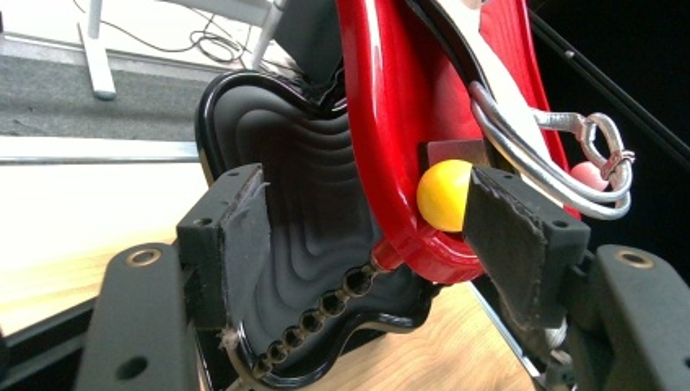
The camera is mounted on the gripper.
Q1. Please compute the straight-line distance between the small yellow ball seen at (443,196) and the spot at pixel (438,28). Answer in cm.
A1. 10 centimetres

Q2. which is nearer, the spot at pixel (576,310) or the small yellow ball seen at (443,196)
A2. the spot at pixel (576,310)

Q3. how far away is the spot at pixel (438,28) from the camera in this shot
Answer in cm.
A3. 19 centimetres

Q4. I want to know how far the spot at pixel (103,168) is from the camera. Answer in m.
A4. 0.45 metres

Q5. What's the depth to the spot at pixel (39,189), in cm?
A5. 39 centimetres

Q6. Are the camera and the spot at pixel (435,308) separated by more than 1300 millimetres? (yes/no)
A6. no

